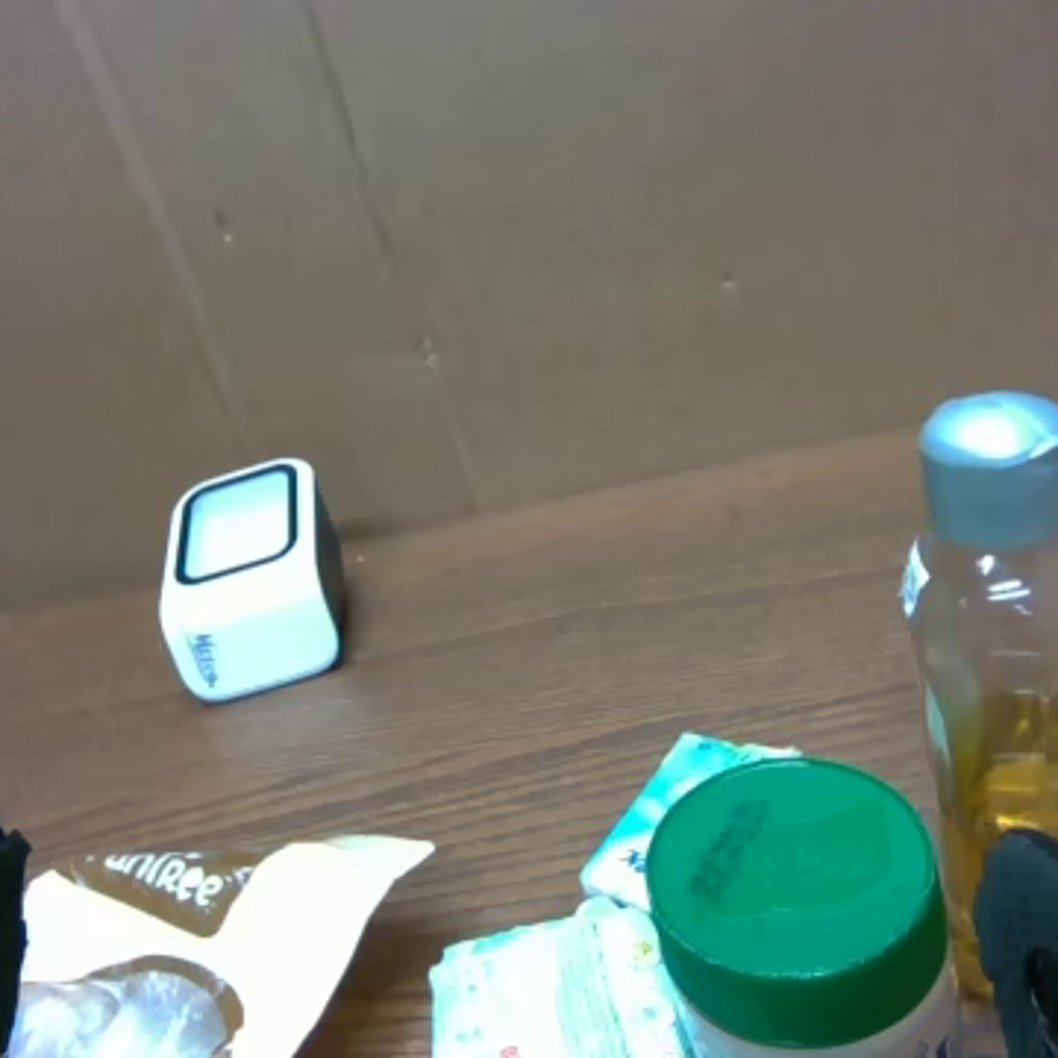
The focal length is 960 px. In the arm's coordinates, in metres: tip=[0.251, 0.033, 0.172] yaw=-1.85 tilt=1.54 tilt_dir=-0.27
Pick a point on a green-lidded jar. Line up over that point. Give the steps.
Green-lidded jar: pixel (797, 894)
Where the gripper would land: below the picture
Offset right in the picture ≈ 0.033 m
Offset up in the picture ≈ 0.081 m
Picture right, in the arm's axes = (cos(yaw), sin(yaw)) = (cos(-1.85), sin(-1.85)) = (-0.276, -0.961)
Picture up, in the arm's axes = (-sin(yaw), cos(yaw)) = (0.961, -0.276)
Move = offset right × picture right + offset up × picture up = 0.033 × (-0.276, -0.961) + 0.081 × (0.961, -0.276) = (0.069, -0.054) m
Target = tip + move = (0.251, 0.033) + (0.069, -0.054) = (0.320, -0.021) m
Distance to move = √(0.069² + (-0.054)²) = 0.088 m
Lined up to begin with (within 0.02 m)? 0.088 ≥ 0.02, so no
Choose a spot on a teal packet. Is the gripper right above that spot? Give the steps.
Teal packet: pixel (612, 862)
Where the gripper would land: below the picture
Offset right in the picture ≈ -0.017 m
Offset up in the picture ≈ 0.158 m
Picture right, in the arm's axes = (cos(yaw), sin(yaw)) = (cos(-1.85), sin(-1.85)) = (-0.276, -0.961)
Picture up, in the arm's axes = (-sin(yaw), cos(yaw)) = (0.961, -0.276)
Move = offset right × picture right + offset up × picture up = -0.017 × (-0.276, -0.961) + 0.158 × (0.961, -0.276) = (0.157, -0.027) m
Target = tip + move = (0.251, 0.033) + (0.157, -0.027) = (0.408, 0.006) m
Distance to move = √(0.157² + (-0.027)²) = 0.159 m
Lined up (within 0.02 m)? 0.159 ≥ 0.02, so no
